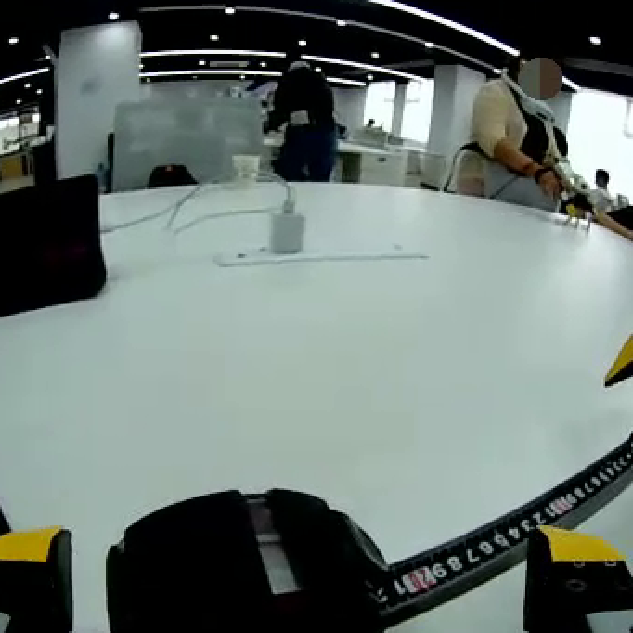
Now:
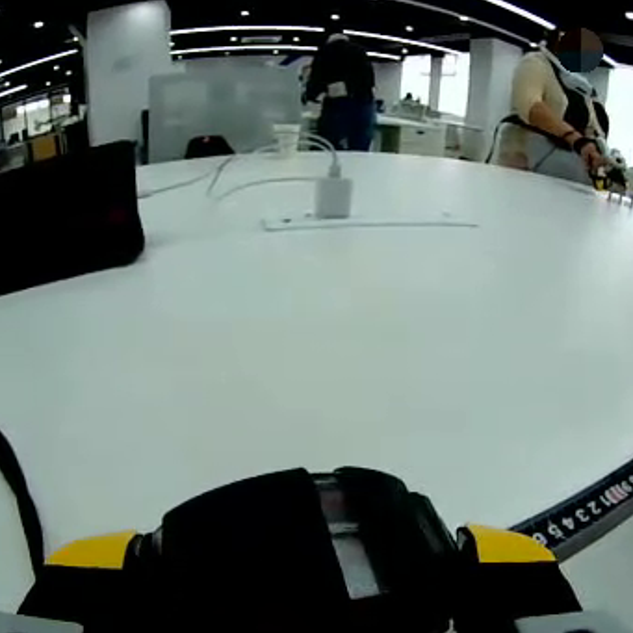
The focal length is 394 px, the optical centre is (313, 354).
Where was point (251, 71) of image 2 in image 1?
[216, 98]
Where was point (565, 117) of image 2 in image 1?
[522, 147]
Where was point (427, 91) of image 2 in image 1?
[390, 118]
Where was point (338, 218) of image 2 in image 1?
[291, 252]
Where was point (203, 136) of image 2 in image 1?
[166, 165]
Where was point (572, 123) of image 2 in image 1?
[530, 153]
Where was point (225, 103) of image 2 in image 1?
[189, 129]
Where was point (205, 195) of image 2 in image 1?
[164, 229]
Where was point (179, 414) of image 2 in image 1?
[139, 444]
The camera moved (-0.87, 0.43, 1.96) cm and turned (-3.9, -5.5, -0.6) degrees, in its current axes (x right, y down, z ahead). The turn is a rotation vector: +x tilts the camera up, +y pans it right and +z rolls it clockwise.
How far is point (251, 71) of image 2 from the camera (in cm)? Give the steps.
In image 1: (216, 98)
Lens distortion: too large to triangulate
Estimated depth ≈ 92.3 cm
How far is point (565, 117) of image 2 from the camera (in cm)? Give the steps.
In image 1: (522, 147)
Lens distortion: too large to triangulate
Estimated depth ≈ 108.8 cm
